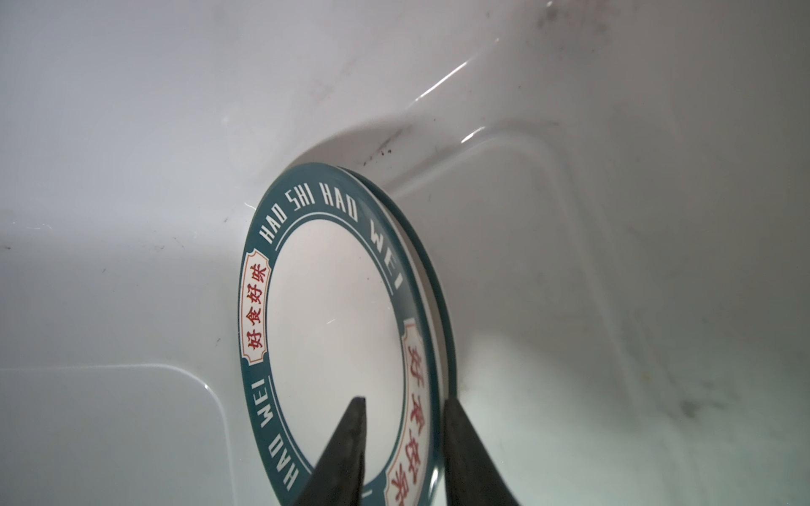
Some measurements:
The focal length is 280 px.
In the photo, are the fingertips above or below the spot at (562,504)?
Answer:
above
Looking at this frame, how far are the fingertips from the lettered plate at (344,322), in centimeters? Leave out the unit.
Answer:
6.3
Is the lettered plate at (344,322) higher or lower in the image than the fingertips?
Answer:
higher
